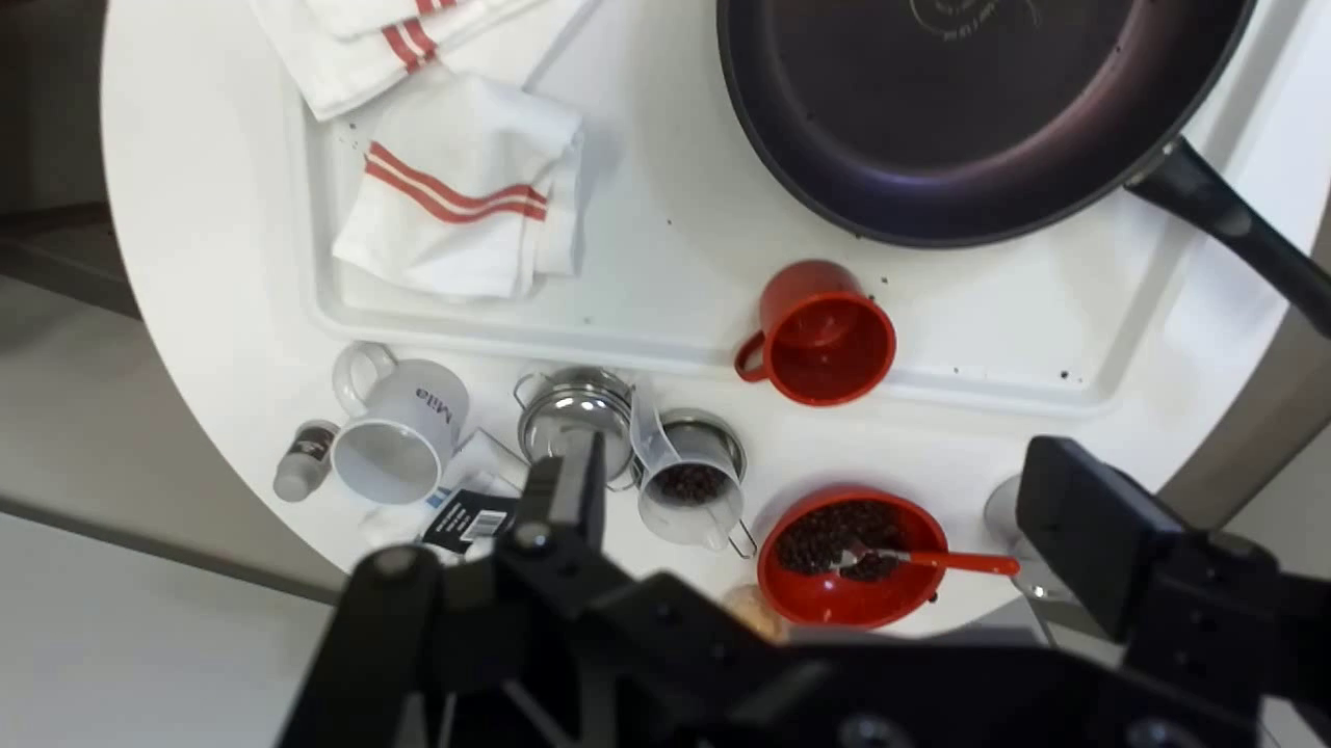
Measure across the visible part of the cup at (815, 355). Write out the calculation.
Real size ≈ 9.8 cm
Edge pixels: (797, 401), (850, 272)
Size in pixels = sqrt((850 - 797)^2 + (401 - 272)^2) = 139 px
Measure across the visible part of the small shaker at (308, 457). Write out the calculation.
Real size ≈ 7.4 cm
Edge pixels: (286, 500), (328, 422)
Size in pixels = sqrt((328 - 286)^2 + (500 - 422)^2) = 89 px
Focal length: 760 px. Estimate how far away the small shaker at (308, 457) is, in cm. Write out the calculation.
Depth = focal length * real size / size in pixels = 760 * 7.4 / 89 = 63.2 cm
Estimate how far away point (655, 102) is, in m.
0.53
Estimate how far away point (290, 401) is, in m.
0.65
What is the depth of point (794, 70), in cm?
50.7
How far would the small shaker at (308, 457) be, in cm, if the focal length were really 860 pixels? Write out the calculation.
Depth = focal length * real size / size in pixels = 860 * 7.4 / 89 = 71.5 cm
